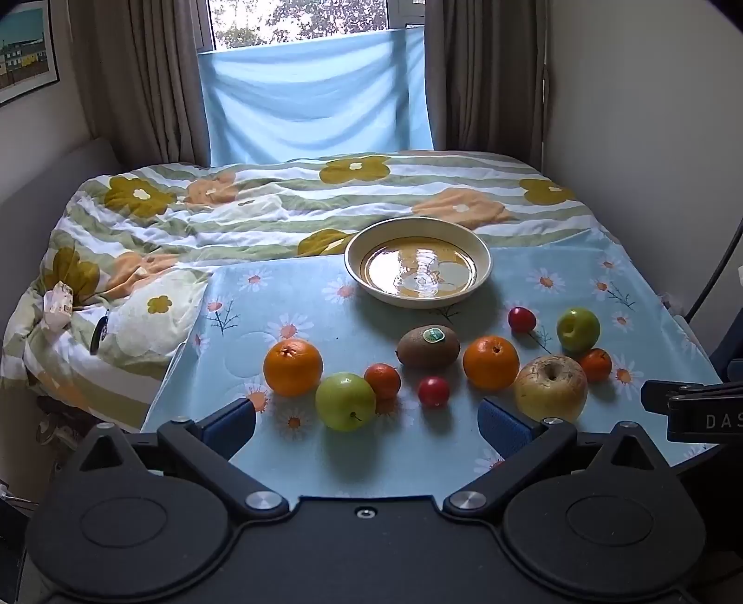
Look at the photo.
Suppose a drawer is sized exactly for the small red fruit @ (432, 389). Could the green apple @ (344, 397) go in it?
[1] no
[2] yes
1
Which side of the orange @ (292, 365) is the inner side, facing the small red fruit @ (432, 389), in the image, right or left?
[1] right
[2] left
1
